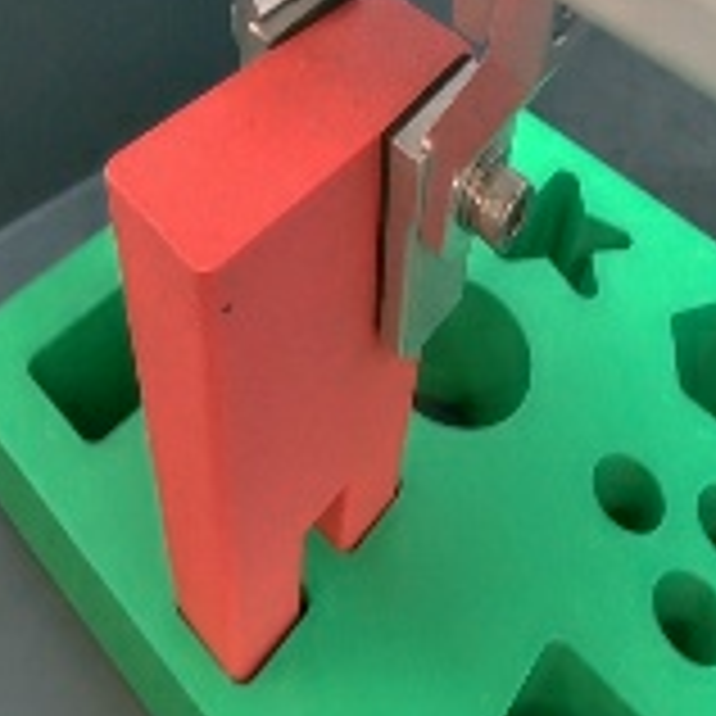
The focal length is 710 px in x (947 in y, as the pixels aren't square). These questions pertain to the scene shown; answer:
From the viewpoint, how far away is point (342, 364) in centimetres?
13.7

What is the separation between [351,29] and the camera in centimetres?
12.8

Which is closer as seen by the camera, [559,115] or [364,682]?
[364,682]

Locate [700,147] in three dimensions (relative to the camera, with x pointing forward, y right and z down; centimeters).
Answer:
(35.2, 16.5, -7.6)

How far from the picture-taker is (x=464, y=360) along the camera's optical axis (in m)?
0.266

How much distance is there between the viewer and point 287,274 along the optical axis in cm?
11.1

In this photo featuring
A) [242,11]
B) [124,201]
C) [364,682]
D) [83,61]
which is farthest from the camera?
[83,61]

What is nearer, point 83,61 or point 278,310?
point 278,310

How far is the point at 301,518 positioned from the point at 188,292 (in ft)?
0.209

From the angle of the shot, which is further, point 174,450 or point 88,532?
point 88,532

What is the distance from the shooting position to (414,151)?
0.114 meters

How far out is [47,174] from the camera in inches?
12.07

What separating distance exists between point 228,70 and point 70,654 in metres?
0.236

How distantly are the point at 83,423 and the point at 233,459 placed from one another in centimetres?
13.8

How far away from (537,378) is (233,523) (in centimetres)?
12.6

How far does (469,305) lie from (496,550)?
0.081 m

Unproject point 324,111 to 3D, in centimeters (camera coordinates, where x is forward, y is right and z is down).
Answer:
(11.6, -0.6, -3.0)

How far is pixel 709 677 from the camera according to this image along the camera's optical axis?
0.182m

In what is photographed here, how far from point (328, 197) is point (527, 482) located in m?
0.119

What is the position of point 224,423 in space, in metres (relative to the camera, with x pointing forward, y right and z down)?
(0.116, -0.022, 0.008)

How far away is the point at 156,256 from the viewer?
104 millimetres

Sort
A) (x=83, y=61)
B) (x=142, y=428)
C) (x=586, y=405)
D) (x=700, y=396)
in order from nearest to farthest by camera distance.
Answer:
(x=142, y=428)
(x=586, y=405)
(x=700, y=396)
(x=83, y=61)

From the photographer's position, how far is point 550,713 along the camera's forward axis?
0.197m
